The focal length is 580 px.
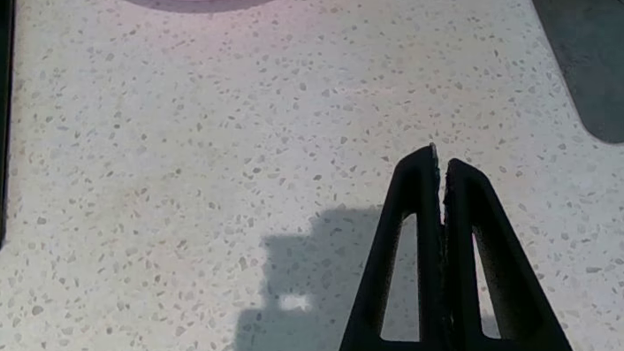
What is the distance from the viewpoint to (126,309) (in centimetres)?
26.5

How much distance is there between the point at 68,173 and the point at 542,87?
0.24m

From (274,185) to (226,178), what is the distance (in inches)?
0.94

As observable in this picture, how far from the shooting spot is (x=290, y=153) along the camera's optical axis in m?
0.29

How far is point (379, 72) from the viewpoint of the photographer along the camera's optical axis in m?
0.30

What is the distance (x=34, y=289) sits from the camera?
0.897 feet

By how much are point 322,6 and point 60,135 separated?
153 millimetres

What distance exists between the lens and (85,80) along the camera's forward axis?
31.9 cm

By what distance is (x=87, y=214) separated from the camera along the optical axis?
0.940 ft

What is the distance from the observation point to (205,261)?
271 mm

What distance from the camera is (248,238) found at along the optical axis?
27.3 cm

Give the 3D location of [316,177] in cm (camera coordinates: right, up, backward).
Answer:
(0.3, -0.1, -28.3)

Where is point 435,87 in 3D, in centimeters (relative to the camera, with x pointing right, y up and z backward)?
(6.5, 4.6, -29.9)

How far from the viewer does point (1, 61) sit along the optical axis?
1.072 feet

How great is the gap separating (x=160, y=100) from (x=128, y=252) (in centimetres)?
8.2

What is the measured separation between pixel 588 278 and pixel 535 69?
115 mm

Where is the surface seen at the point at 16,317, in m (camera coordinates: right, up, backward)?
(-0.130, -0.063, -0.269)

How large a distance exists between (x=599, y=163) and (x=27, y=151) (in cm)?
28.5
